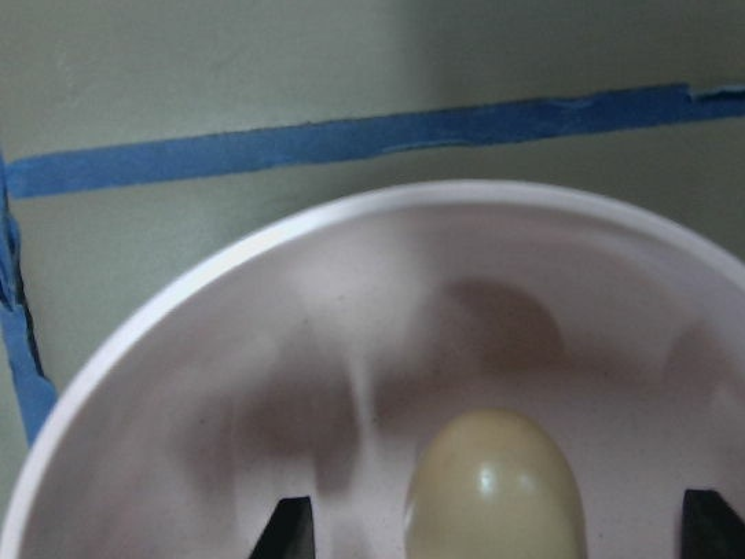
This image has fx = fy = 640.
egg position in the image:
495,510
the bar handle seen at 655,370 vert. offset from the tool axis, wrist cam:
not in this picture
